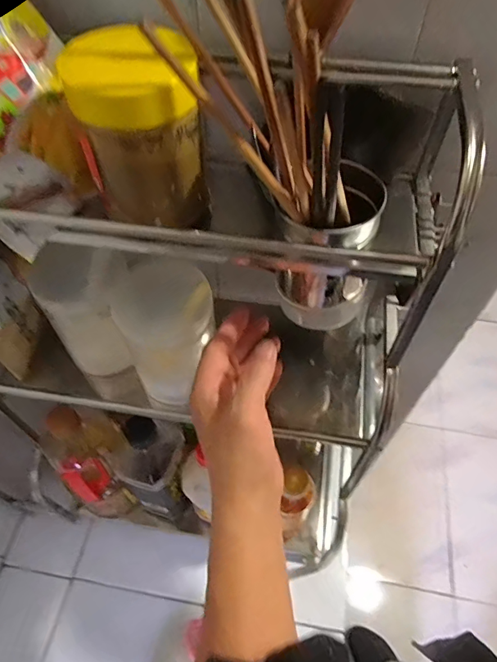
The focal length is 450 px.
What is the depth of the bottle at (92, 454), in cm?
58.8
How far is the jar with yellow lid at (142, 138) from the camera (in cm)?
28.6
